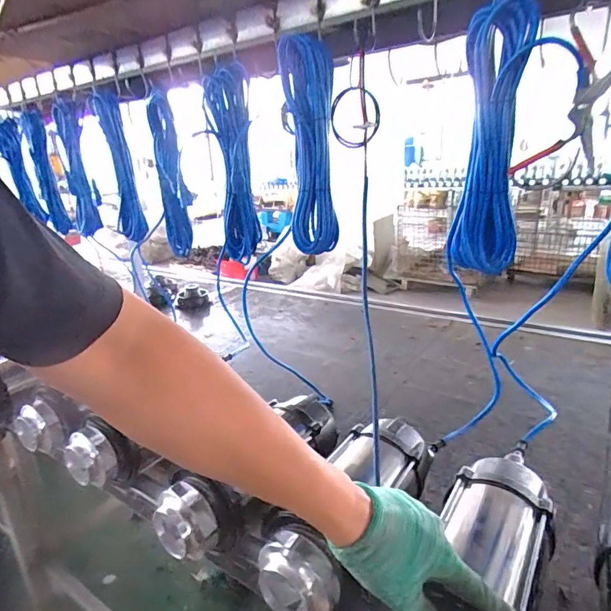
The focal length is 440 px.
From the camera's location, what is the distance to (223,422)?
1.143 feet

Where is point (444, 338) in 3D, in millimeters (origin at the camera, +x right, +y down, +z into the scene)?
(411, 97, 1290)

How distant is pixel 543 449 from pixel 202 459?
0.658 metres

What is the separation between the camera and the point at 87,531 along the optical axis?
5.266 ft

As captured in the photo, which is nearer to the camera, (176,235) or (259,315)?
(176,235)

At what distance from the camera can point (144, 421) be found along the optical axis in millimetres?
341

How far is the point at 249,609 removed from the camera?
4.387 ft

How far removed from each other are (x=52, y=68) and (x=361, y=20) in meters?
1.021

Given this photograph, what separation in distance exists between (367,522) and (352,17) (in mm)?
778

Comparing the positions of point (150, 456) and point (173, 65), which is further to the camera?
point (173, 65)

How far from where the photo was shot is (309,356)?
1.215 m

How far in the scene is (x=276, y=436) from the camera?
35.3cm

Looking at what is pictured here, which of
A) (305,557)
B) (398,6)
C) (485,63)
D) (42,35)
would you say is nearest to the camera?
(305,557)

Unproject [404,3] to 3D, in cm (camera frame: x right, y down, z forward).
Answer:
(15.7, -47.9, 69.3)

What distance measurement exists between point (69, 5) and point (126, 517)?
1633mm

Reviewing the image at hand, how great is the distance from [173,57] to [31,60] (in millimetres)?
629

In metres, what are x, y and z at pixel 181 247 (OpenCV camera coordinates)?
(-0.317, -0.148, 1.113)

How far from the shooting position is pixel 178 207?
98.4 centimetres

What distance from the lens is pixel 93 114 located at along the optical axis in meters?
1.281

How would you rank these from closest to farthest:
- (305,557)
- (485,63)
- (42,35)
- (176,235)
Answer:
(305,557) → (485,63) → (176,235) → (42,35)

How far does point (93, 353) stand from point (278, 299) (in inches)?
54.88

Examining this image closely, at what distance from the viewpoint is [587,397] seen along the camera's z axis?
0.938 meters

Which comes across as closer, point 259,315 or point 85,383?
point 85,383
